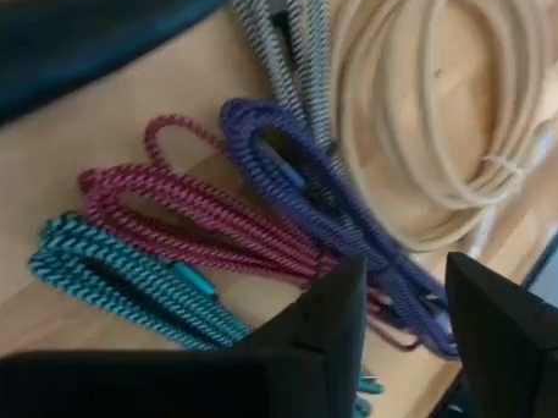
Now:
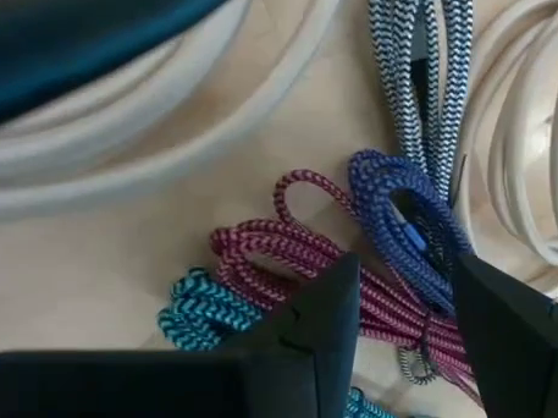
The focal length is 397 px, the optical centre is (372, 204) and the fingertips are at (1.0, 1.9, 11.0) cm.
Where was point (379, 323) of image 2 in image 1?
[270, 263]
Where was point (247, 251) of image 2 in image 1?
[118, 192]
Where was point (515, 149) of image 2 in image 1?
[394, 108]
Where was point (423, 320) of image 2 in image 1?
[315, 260]
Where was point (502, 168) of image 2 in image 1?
[384, 123]
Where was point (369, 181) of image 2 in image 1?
[244, 128]
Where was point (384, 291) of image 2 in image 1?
[271, 233]
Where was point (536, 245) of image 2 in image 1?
[431, 194]
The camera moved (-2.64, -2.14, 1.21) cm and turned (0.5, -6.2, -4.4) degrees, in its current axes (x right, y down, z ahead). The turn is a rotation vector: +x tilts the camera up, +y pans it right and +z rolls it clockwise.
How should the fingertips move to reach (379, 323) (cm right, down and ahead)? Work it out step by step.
Same point in image 1: (270, 263)
Lens distortion: small
With the camera's turn undone = (270, 263) rotated by (-0.5, 6.2, 4.4) degrees = (310, 259)
Parallax in x = 310 - 379 = -69 px
Pixels from centre = 310 - 372 = -62 px
Depth = (focal length * move right - pixels from centre * move ahead) / parallax = (397 * (-2.64) - (-62) * 1.21) / (-69) = (-1048.08 - (-75.02)) / (-69) = -973.06 / (-69) = 14.1 cm
Right of the camera = (x - centre x) * depth / focal length = (379 - 372) * 14.1 / 397 = 0.2 cm
Down from the camera = (y - centre y) * depth / focal length = (323 - 204) * 14.1 / 397 = 4.2 cm
From the fingertips = (right, down, depth) - fingertips = (0.2, 4.2, 14.1) - (1.0, 1.9, 11.0) = (-0.8, 2.3, 3.1) cm
Between the fingers? no
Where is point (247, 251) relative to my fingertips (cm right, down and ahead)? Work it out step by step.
Same point in image 1: (118, 192)
Lens distortion: small
With the camera's turn undone = (118, 192) rotated by (-0.5, 6.2, 4.4) degrees = (176, 179)
Parallax in y = 179 - 251 = -72 px
Pixels from centre = 179 - 204 = -25 px
Depth = (focal length * move down - pixels from centre * move ahead) / parallax = (397 * (-2.14) - (-25) * 1.21) / (-72) = (-849.58 - (-30.25)) / (-72) = -819.33 / (-72) = 11.4 cm
Right of the camera = (x - centre x) * depth / focal length = (247 - 372) * 11.4 / 397 = -3.6 cm
Down from the camera = (y - centre y) * depth / focal length = (251 - 204) * 11.4 / 397 = 1.3 cm
From the fingertips = (right, down, depth) - fingertips = (-3.6, 1.3, 11.4) - (1.0, 1.9, 11.0) = (-4.6, -0.6, 0.4) cm
Between the fingers? maybe
